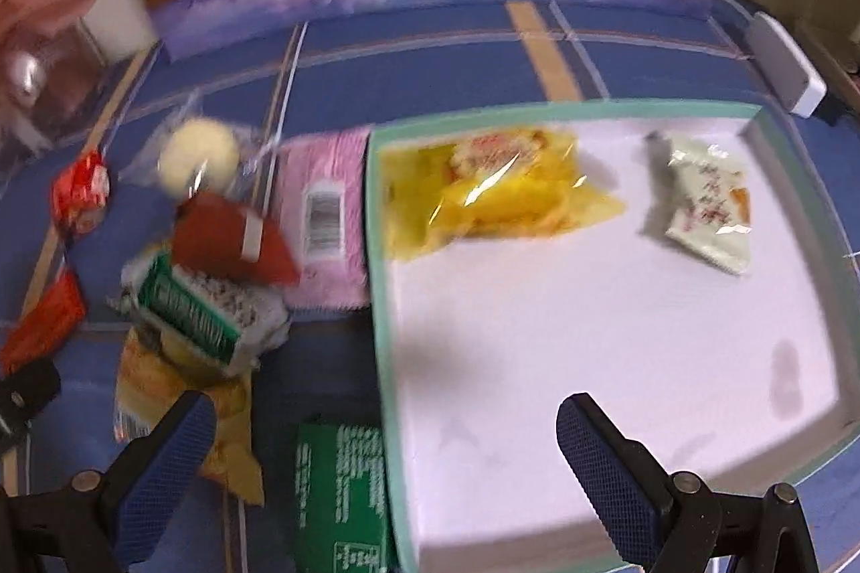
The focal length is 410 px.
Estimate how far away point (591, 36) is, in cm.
27.5
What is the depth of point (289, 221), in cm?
19.7
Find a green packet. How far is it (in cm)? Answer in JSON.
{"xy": [340, 467], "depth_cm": 14.9}
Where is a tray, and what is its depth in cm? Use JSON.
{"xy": [693, 343], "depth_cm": 16.2}
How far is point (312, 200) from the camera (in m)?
0.199
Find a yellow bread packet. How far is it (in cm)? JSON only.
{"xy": [503, 183], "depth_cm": 16.9}
